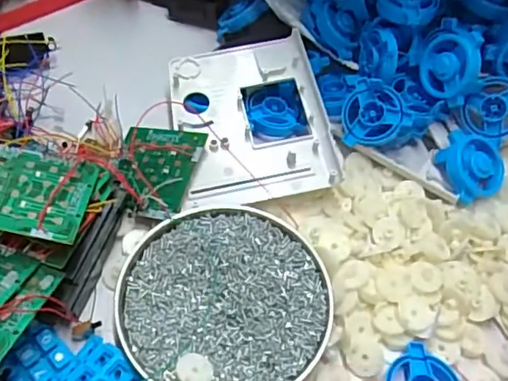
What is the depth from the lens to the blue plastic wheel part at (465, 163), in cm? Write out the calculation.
Edge pixels: (462, 130), (462, 204)
Real size across the line of sight ≈ 5.7 cm
Size in pixels = 204 - 130 = 74 px
Focal length ≈ 560 px
Distance from the camera = focal length * real size / size in pixels = 560 * 5.7 / 74 = 43.1 cm
